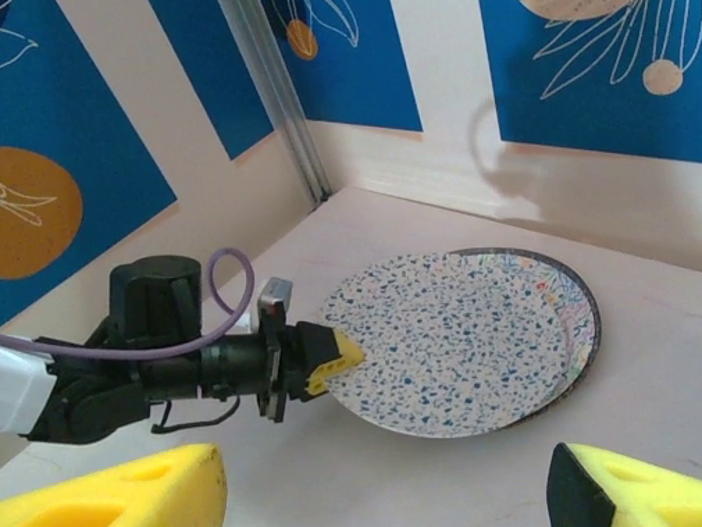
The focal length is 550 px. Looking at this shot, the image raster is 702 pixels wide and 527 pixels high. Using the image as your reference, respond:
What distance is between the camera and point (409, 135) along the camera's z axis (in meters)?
0.79

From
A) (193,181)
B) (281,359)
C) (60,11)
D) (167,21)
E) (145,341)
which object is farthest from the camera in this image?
(193,181)

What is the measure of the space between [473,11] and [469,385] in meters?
0.40

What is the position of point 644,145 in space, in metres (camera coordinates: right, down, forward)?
(0.307, -0.124, 0.555)

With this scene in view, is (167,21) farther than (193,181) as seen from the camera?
No

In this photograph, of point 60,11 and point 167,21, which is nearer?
point 60,11

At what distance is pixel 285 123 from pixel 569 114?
19.33 inches

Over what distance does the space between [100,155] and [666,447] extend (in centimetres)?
74.1

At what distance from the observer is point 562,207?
2.233ft

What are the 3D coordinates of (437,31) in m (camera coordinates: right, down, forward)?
(0.102, -0.274, 0.644)

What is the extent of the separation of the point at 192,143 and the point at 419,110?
0.34 metres

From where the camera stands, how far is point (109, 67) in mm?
731

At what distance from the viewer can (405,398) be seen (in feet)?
1.73

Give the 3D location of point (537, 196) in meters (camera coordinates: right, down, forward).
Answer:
(0.241, -0.086, 0.696)

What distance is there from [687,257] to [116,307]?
23.31 inches

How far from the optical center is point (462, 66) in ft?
2.13

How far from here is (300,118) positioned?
0.93 meters

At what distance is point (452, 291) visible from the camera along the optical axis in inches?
24.89

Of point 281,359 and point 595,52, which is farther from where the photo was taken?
point 595,52

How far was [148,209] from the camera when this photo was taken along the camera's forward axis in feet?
2.67

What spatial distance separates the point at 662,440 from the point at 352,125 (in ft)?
2.00

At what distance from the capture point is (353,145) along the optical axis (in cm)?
89.0

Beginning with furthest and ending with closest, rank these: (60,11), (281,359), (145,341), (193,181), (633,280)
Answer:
(193,181), (60,11), (633,280), (281,359), (145,341)
